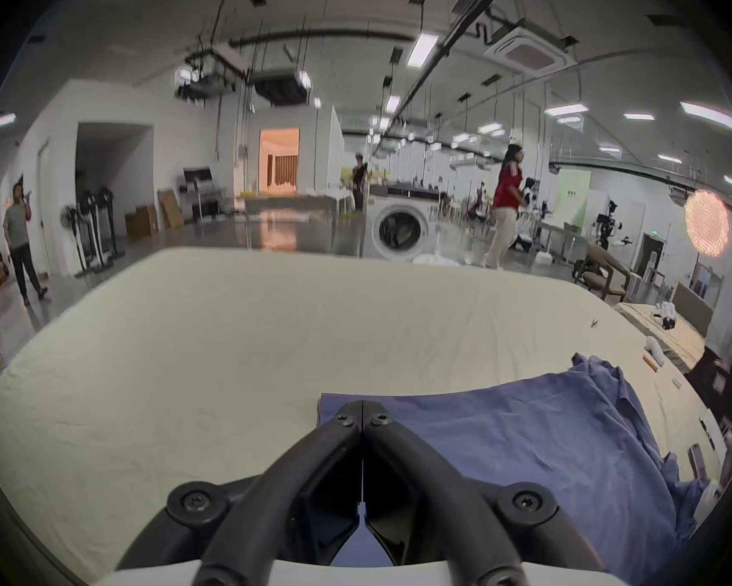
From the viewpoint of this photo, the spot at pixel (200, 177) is 169 inches away.
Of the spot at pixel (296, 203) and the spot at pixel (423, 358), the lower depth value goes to the spot at pixel (423, 358).
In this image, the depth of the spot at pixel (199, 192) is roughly 171 inches.
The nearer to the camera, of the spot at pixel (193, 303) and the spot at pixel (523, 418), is the spot at pixel (523, 418).
